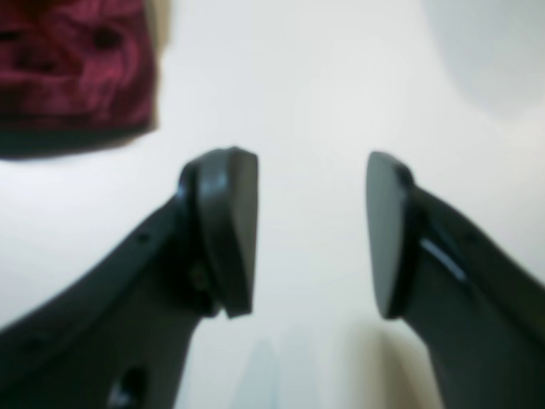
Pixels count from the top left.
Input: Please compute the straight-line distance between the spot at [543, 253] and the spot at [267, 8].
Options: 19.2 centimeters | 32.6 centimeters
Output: 19.2 centimeters
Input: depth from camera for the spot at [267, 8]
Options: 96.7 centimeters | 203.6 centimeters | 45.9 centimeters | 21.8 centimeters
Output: 21.8 centimeters
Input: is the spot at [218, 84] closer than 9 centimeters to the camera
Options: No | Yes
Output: No
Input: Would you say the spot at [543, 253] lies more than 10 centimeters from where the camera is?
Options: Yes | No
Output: Yes
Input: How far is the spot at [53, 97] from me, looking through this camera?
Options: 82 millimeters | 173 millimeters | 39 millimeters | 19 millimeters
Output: 173 millimeters
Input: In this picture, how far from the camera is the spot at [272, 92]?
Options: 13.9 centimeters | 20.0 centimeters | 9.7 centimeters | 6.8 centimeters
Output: 20.0 centimeters
